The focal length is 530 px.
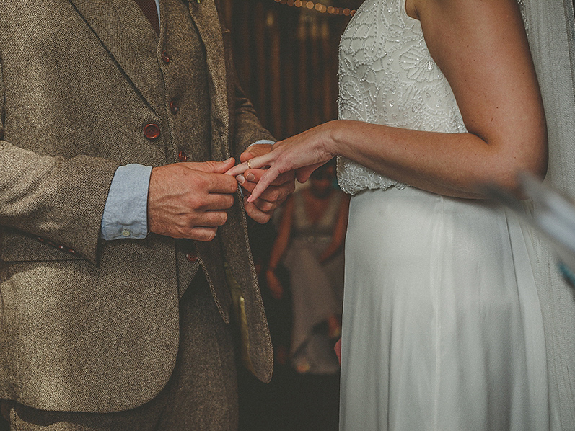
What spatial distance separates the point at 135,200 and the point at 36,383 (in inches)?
18.1

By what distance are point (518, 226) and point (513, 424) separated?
1.39 feet

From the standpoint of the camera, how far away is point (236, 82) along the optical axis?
1700 mm

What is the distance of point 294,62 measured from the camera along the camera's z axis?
17.2ft

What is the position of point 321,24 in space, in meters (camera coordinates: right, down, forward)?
(0.34, -1.92, 5.32)

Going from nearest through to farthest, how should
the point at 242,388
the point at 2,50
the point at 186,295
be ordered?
the point at 2,50 → the point at 186,295 → the point at 242,388

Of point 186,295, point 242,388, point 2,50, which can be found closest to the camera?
point 2,50

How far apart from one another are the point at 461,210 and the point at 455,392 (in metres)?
0.38

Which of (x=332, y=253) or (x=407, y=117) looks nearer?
(x=407, y=117)

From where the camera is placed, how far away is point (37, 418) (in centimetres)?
116

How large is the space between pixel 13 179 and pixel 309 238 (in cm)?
355

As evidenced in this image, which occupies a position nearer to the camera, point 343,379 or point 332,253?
point 343,379

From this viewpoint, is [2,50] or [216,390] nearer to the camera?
[2,50]

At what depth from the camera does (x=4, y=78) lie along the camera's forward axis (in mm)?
1116

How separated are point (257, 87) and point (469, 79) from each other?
4131mm

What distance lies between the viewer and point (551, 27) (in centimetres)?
113

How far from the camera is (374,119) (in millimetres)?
1261

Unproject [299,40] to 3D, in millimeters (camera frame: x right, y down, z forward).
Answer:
(119, -1730, 5217)

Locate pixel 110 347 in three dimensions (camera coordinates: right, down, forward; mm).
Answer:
(-402, 300, 1188)

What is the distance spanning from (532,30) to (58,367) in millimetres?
1243

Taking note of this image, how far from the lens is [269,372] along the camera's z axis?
1.43 metres

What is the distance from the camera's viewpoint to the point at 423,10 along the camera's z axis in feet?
3.47

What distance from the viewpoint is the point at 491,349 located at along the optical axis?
1113mm
